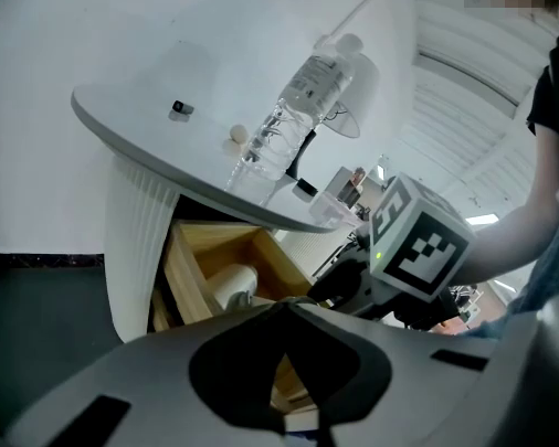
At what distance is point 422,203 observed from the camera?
86 mm

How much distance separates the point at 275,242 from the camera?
0.38 m

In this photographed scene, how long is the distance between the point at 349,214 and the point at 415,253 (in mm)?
577

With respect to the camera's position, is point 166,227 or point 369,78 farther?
point 369,78

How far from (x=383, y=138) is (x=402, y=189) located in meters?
2.33

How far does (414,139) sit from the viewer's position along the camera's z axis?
2484mm

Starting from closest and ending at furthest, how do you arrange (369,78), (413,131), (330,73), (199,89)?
(330,73) < (369,78) < (199,89) < (413,131)

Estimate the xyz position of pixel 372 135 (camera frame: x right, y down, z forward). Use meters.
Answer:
(0.987, -0.944, 1.503)

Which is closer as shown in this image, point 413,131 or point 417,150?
point 413,131

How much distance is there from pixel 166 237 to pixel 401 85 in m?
2.29

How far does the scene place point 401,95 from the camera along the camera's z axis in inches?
52.86

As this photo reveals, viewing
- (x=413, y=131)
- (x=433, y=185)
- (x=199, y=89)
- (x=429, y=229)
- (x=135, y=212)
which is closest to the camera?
(x=429, y=229)

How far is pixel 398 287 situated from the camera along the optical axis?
0.346 ft

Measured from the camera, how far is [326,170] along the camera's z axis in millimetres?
1348

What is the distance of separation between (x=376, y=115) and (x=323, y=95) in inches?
65.26

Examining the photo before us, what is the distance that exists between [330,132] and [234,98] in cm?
74.2

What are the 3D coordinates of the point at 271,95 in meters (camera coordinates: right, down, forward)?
(-0.039, -0.558, 0.618)

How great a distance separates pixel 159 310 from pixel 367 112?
667 mm

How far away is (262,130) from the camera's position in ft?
0.62

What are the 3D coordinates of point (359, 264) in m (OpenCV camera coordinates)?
(0.096, 0.050, 0.186)

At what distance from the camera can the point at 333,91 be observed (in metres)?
0.16

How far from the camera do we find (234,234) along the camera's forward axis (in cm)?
34.9

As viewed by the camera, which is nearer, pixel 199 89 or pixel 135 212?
pixel 135 212
